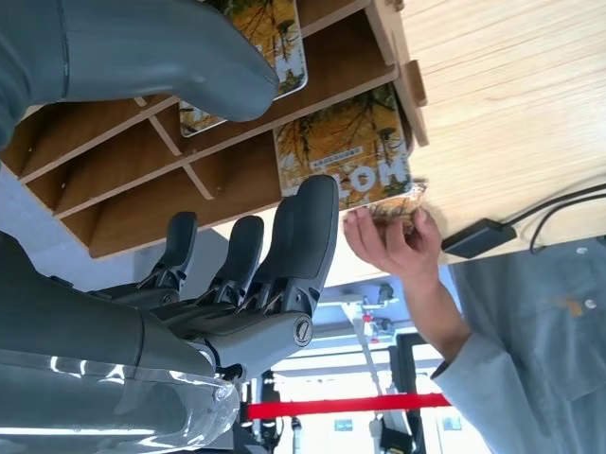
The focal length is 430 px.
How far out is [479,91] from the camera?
12.79 inches

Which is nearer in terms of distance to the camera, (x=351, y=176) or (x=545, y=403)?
(x=351, y=176)

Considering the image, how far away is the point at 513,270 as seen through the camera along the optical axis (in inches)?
29.84

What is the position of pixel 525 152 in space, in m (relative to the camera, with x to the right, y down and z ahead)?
(0.197, -0.066, 0.391)

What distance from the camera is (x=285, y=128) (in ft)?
0.603

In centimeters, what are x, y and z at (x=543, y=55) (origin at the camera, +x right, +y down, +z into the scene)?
(16.2, -11.6, 29.7)

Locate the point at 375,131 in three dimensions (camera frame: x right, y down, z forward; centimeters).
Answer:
(2.7, -3.7, 16.5)

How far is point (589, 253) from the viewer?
0.756 m

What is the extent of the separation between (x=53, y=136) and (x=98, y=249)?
6.4 centimetres

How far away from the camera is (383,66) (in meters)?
0.150

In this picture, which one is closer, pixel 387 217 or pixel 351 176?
pixel 351 176

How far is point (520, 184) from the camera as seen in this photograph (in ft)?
1.436

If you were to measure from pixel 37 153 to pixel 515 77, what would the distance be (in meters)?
0.314

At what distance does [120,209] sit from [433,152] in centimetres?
27.5

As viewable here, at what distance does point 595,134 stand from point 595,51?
0.330 feet

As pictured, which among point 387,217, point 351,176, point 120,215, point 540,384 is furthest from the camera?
point 540,384

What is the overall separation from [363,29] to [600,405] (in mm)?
697

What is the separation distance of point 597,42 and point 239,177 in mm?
259

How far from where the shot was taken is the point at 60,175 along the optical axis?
223 millimetres

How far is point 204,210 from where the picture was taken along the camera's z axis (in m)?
0.202

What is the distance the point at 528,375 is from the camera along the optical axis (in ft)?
2.154

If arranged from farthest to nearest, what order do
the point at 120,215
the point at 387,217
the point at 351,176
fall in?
1. the point at 387,217
2. the point at 120,215
3. the point at 351,176

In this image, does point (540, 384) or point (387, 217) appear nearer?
point (387, 217)
